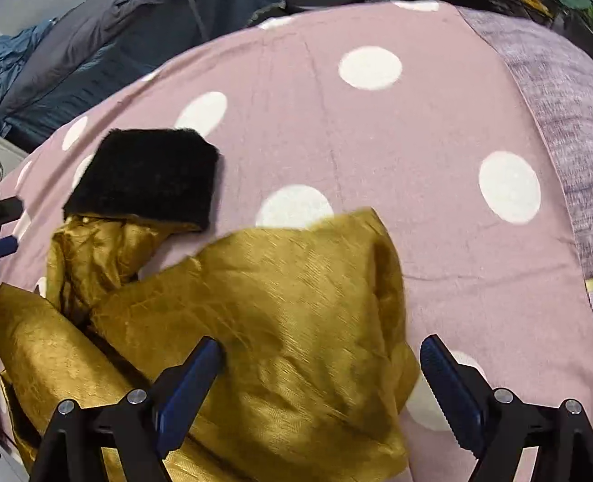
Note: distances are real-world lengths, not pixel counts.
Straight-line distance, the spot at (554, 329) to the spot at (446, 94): 234 millimeters.
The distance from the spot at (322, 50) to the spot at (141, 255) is 273 millimeters.
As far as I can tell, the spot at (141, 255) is 230 millimeters from the camera.
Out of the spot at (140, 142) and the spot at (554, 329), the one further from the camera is the spot at (140, 142).
